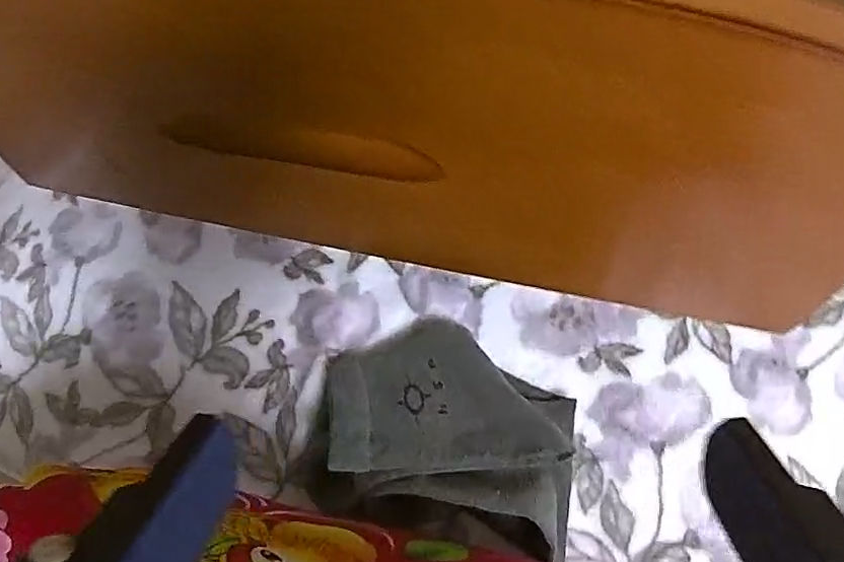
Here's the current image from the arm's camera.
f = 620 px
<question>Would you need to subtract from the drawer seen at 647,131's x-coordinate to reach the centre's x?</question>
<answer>yes</answer>
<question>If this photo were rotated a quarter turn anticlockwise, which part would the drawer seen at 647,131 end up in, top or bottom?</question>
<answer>top</answer>
